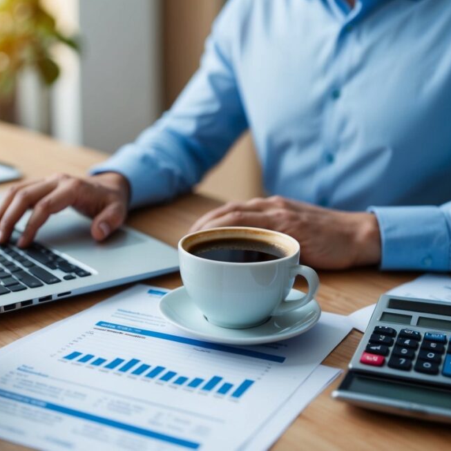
the white saucer @ (230, 336) actual length	5.3 inches
breadth of the white coffee cup @ (243, 279)	3.4 inches
true distance the white saucer @ (230, 336) to the white coffee cup @ (243, 279)	2.2 inches
